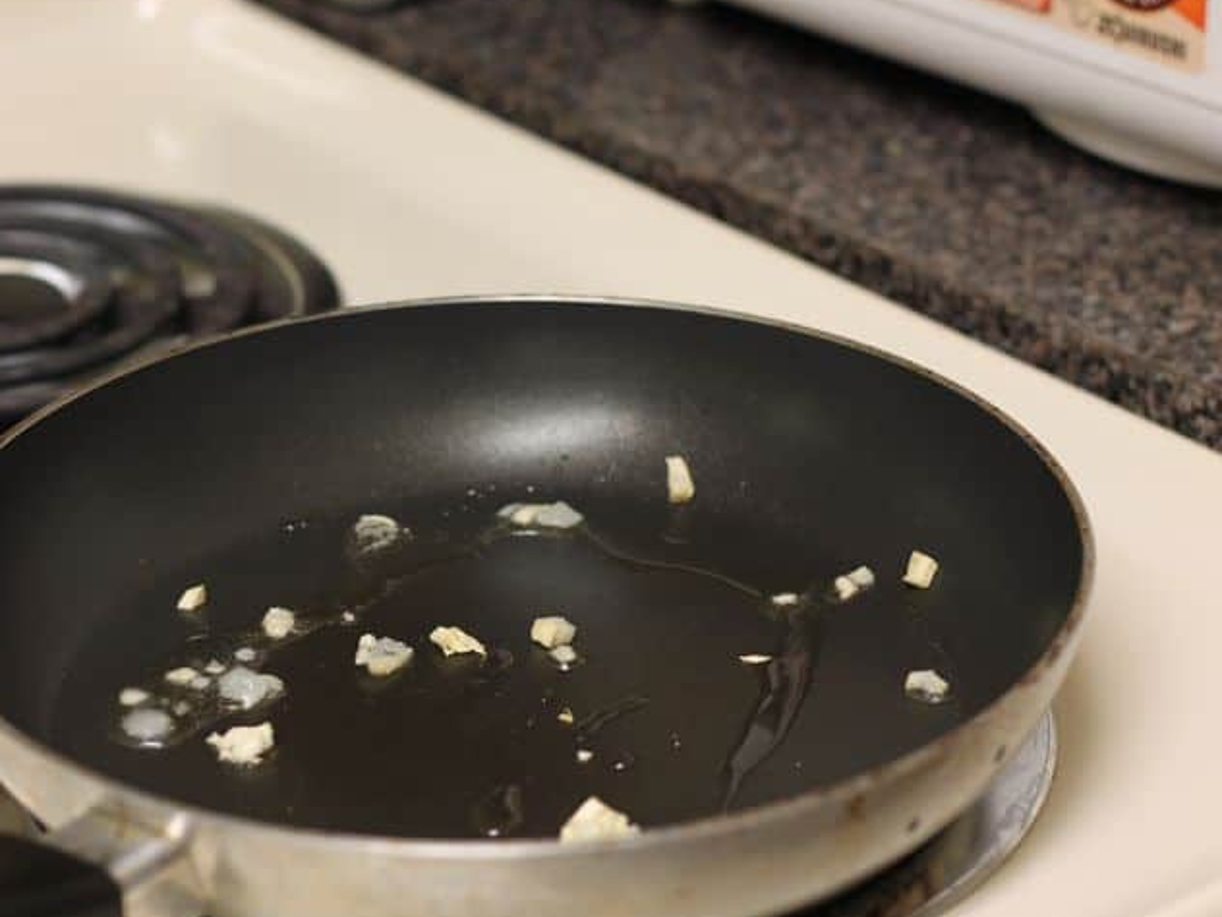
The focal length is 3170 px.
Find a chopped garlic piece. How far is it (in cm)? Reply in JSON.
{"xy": [542, 515], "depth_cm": 85.9}
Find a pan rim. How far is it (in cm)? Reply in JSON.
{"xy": [530, 844], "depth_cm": 64.1}
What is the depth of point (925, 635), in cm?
79.5
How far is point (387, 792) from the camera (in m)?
0.746
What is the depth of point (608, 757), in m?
0.756
